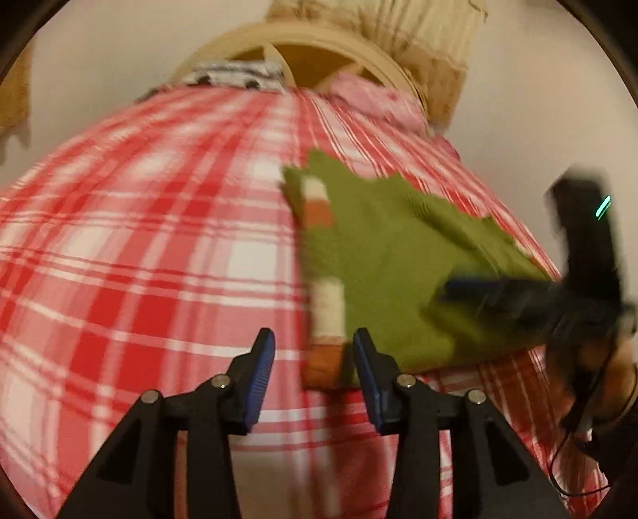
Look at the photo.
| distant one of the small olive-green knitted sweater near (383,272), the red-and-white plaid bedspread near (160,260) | The small olive-green knitted sweater. |
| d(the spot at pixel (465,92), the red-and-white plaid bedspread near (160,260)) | 2.194 m. |
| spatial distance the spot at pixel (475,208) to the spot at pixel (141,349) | 0.596 m. |
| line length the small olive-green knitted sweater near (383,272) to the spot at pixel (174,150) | 0.327 m. |
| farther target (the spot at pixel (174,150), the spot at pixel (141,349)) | The spot at pixel (174,150). |
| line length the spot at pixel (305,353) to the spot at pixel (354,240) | 0.105 m. |
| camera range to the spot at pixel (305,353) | 0.138 m. |
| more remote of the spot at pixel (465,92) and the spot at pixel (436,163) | The spot at pixel (465,92). |
